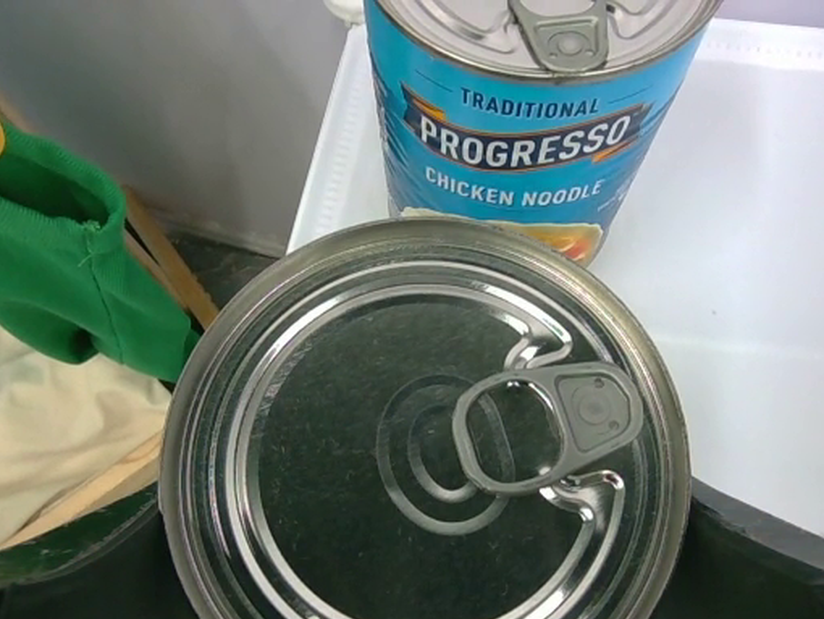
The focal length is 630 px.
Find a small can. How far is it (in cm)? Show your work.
Position in the image: (427, 475)
Opposite edges: (202, 616), (649, 341)
Apparent span = √((649 - 202)² + (616 - 341)²) = 525 px
Real span ≈ 7.8 cm
Distance = focal length × real span / apparent span = 630 × 7.8 / 525 = 9.4 cm
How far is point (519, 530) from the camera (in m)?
0.093
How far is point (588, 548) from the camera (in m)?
0.093
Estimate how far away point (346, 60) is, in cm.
25.9
